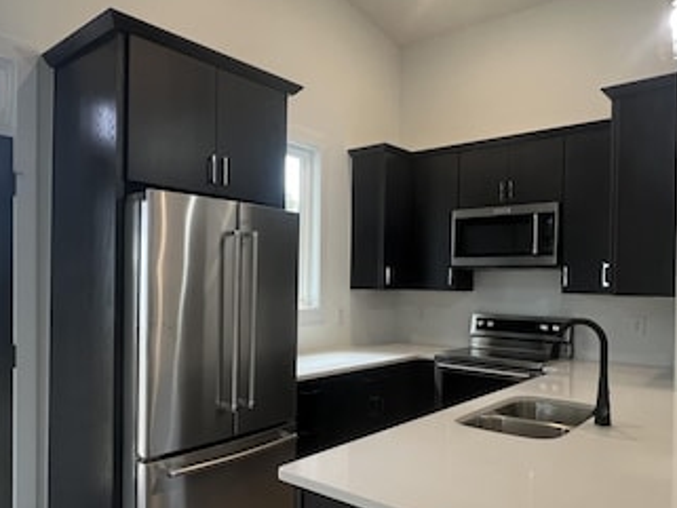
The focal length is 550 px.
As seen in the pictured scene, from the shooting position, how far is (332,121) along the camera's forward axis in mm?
4260

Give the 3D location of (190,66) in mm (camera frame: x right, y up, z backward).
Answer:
(-672, 833, -2516)

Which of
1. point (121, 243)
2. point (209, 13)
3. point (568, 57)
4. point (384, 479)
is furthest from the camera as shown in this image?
point (568, 57)

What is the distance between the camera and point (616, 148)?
3301mm

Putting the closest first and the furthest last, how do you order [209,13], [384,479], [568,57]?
[384,479] → [209,13] → [568,57]

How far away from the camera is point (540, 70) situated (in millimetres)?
4189

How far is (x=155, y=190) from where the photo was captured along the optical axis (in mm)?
2212

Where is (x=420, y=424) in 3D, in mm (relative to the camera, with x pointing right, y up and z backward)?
(273, -581, -1820)

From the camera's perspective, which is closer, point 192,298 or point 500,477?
point 500,477

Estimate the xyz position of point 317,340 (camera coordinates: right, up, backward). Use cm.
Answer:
(-17, -67, -408)

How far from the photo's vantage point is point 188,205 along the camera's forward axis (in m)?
2.30

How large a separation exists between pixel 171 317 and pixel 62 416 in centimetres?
79

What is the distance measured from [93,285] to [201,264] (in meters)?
0.46

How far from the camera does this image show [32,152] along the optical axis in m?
2.54

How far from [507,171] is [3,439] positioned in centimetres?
343

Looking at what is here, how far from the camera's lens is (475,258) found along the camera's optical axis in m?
4.03

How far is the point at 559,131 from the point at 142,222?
279cm

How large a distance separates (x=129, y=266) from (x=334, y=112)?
2488mm

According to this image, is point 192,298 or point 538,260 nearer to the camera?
point 192,298

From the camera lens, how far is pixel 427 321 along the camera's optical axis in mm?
4618

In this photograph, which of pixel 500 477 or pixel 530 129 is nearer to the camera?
pixel 500 477

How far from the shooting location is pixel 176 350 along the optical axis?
2.25 meters

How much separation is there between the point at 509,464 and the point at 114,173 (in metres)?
1.81
